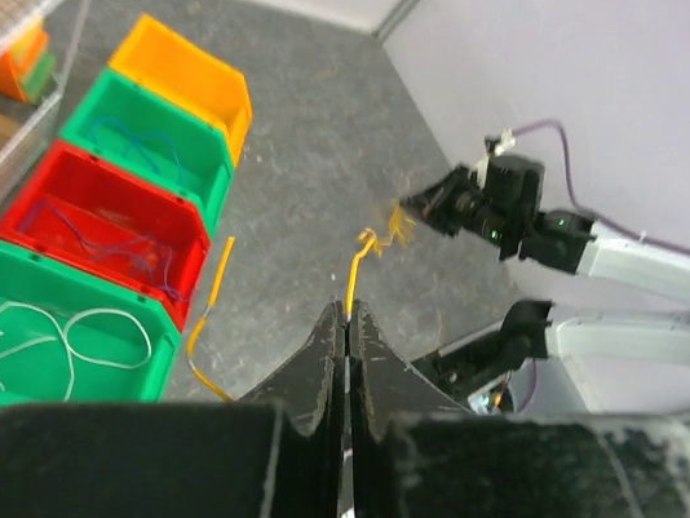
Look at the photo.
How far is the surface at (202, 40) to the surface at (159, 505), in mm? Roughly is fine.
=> I get 858 mm.
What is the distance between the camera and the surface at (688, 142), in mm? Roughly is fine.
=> The depth is 812 mm.
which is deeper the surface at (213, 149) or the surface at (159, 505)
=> Probably the surface at (213, 149).
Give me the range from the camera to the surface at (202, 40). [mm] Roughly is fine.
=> It's roughly 783 mm from the lens.
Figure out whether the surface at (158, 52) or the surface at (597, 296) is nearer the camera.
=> The surface at (158, 52) is nearer the lens.
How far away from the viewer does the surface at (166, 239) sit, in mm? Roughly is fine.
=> About 563 mm.
